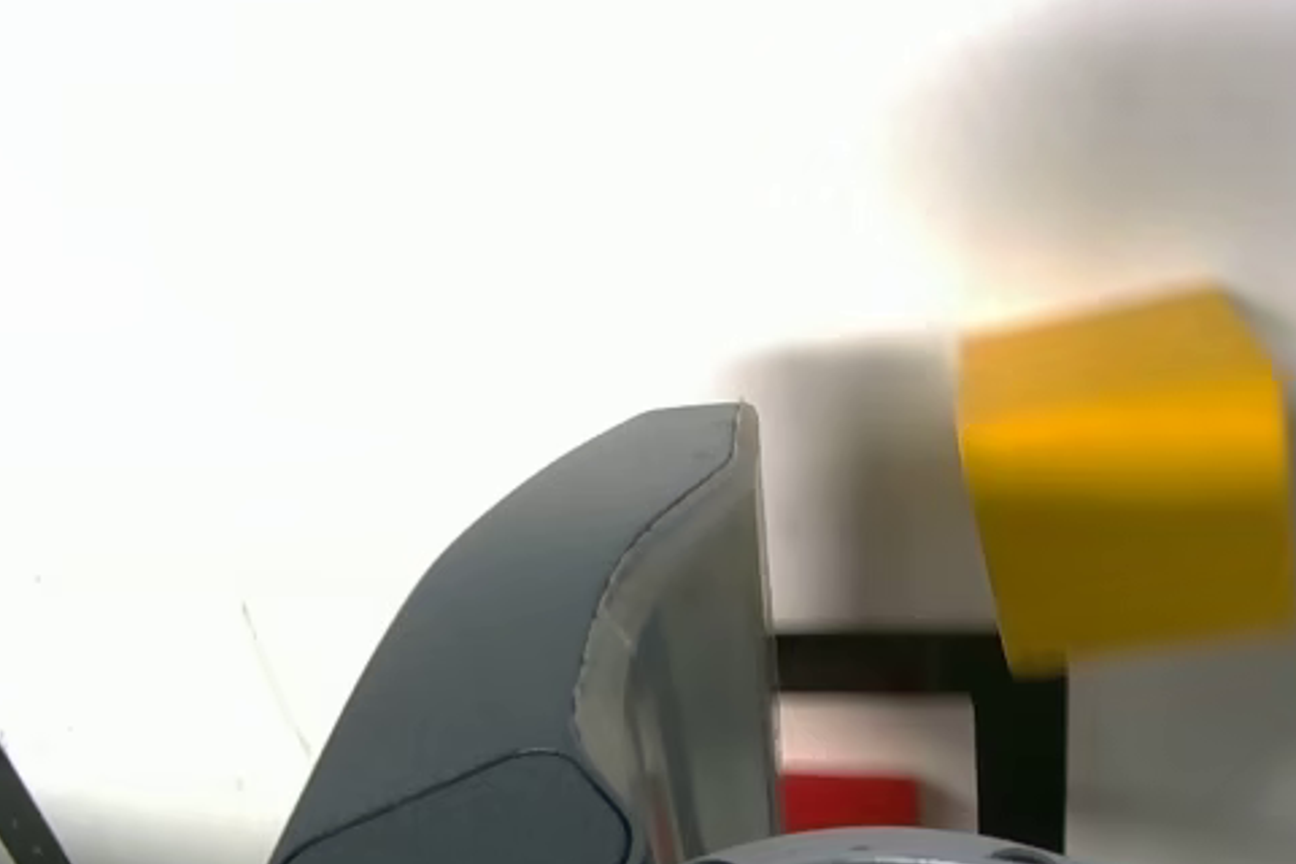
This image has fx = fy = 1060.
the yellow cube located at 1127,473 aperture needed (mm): 40
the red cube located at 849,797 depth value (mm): 228
